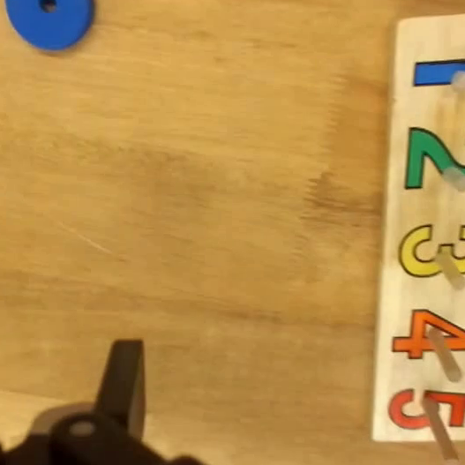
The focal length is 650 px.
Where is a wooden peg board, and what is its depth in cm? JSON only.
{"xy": [453, 123], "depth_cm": 29.1}
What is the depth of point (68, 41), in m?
0.292
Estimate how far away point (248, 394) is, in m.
0.360
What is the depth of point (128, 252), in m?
0.333
